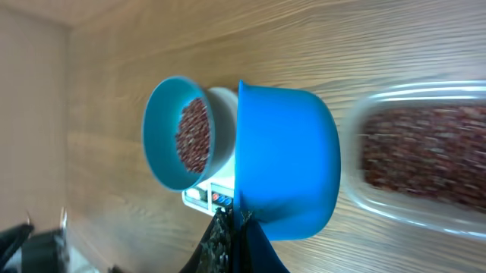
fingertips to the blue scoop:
1.9 cm right, then 1.7 cm up, then 1.5 cm forward
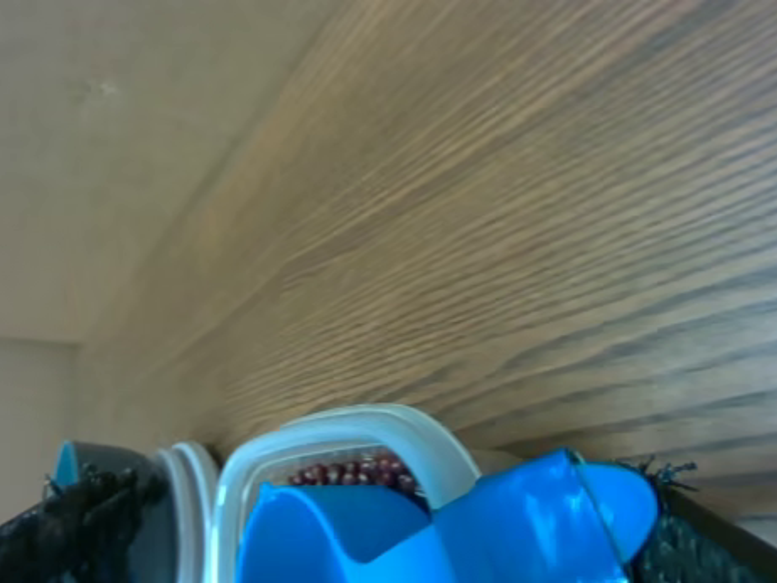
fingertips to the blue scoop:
2.6 cm right, then 1.0 cm down, then 0.0 cm back
